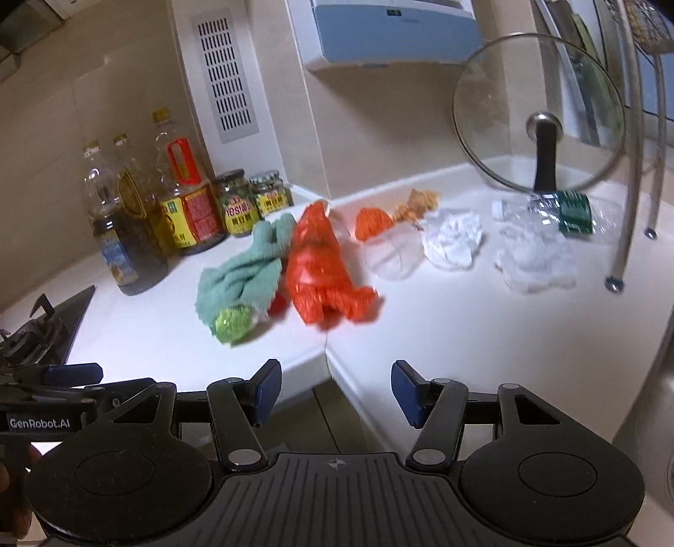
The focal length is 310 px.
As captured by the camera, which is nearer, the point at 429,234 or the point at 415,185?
the point at 429,234

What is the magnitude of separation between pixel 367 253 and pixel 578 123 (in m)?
0.573

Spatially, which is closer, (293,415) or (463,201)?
(293,415)

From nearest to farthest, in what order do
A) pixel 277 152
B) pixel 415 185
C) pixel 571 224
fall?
pixel 571 224
pixel 415 185
pixel 277 152

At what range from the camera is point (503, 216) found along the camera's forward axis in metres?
0.430

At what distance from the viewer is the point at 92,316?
465 mm

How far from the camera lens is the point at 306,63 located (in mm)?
344

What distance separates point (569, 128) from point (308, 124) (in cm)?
57.2

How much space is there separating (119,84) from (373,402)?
818 mm

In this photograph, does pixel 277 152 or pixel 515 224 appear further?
pixel 277 152

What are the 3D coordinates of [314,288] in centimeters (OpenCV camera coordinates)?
(-1.7, 0.2, 30.3)

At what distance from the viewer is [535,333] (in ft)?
0.814

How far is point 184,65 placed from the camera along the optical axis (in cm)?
45.3

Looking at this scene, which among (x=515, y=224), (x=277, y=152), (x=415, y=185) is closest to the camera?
(x=515, y=224)

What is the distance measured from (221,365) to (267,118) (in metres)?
0.513

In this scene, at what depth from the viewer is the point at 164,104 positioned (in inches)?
22.29

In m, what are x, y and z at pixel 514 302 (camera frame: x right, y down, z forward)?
(0.190, 0.016, 0.288)

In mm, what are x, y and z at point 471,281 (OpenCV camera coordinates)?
(159, -7, 332)

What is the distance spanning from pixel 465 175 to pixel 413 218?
0.692 feet

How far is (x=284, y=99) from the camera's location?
18.44 inches

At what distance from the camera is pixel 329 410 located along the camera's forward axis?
369 millimetres

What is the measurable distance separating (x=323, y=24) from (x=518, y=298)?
38.7cm

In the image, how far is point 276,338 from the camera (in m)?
0.319
